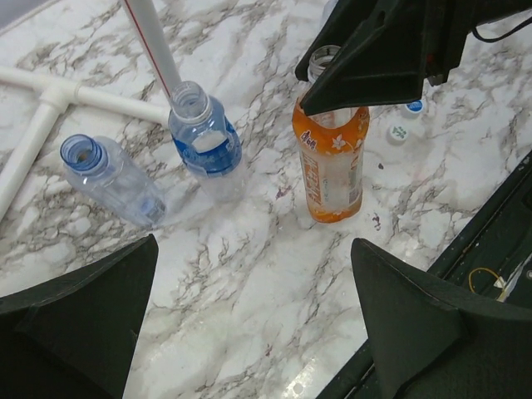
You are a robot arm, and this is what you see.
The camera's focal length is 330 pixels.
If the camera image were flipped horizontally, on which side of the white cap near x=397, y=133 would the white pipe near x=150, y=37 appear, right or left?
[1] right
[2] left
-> 1
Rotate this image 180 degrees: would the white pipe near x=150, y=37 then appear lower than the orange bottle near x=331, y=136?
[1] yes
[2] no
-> 1
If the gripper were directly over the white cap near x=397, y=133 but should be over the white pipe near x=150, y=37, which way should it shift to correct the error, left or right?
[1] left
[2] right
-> 1
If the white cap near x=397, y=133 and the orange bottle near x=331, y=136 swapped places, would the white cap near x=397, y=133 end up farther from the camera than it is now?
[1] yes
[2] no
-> 2
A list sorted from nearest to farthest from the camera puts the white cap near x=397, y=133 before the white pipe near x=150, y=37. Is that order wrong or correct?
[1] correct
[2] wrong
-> 2
